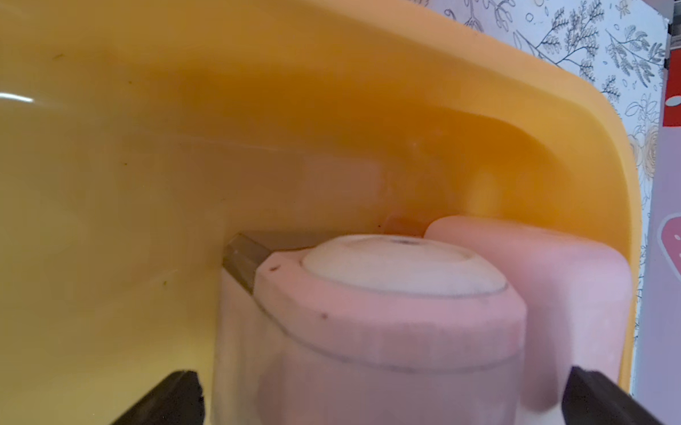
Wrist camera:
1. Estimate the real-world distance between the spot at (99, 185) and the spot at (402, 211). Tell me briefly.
roughly 10.8 cm
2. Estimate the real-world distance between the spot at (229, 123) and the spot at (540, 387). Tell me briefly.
roughly 11.5 cm
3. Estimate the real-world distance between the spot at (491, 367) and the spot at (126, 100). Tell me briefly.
roughly 11.3 cm
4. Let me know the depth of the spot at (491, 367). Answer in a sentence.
Its depth is about 6.9 cm.
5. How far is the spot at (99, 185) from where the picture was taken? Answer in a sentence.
I'd say 11.7 cm.
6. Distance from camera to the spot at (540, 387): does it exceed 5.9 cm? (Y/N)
Y
